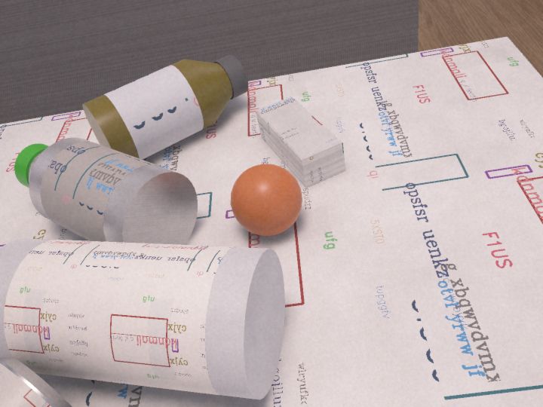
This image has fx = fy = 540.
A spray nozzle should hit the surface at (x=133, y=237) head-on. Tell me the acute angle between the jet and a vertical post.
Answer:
about 90 deg
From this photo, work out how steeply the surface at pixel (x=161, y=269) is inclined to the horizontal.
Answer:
about 1 deg
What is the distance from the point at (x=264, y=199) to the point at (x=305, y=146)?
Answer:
about 0.06m
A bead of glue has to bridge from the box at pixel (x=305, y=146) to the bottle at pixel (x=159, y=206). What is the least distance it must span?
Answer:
about 0.06m
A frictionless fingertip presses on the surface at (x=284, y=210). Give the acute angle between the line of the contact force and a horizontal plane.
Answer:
about 13 deg
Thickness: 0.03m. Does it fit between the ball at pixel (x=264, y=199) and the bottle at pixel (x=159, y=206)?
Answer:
no
